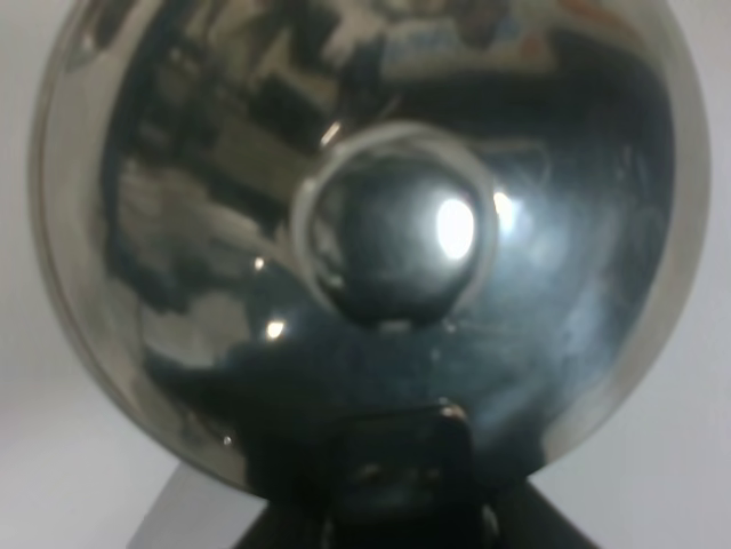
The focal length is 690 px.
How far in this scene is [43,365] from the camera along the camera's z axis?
0.221 meters

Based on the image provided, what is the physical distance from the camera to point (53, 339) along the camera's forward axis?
0.716 ft

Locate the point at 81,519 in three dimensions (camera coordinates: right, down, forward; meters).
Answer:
(-0.117, 0.100, 0.289)

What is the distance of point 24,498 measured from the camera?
0.825 ft

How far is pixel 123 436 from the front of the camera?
0.279 m

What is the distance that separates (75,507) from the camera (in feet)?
0.921

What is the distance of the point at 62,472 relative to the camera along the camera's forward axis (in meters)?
0.261

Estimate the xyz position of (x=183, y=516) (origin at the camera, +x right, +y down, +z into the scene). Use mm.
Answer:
(-92, 121, 353)

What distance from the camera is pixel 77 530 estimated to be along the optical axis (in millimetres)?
291

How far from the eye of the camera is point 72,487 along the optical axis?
271 millimetres

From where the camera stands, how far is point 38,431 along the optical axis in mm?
237

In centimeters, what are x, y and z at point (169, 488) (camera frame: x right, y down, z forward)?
(-9.3, 10.0, 33.3)
